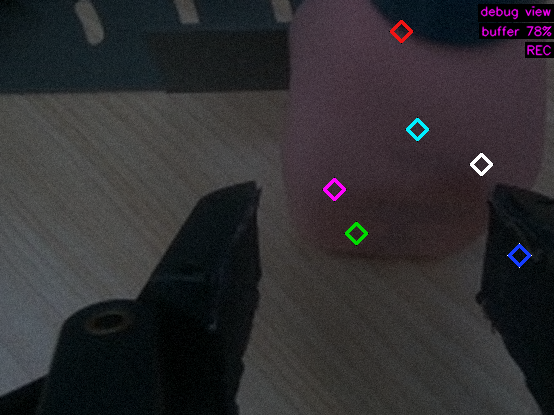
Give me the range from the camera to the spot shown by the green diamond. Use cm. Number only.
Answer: 16.6
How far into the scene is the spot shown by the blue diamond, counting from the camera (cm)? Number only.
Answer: 8.9
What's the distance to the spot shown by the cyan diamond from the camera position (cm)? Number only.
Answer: 11.6
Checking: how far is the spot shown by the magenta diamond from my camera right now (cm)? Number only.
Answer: 13.8
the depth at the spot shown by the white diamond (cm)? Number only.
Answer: 11.3
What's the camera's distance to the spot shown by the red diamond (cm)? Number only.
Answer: 10.5
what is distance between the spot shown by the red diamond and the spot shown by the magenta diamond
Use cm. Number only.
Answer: 4.6
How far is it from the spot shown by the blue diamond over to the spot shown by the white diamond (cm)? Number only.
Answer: 3.0
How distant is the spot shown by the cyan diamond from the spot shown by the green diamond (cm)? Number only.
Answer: 5.6
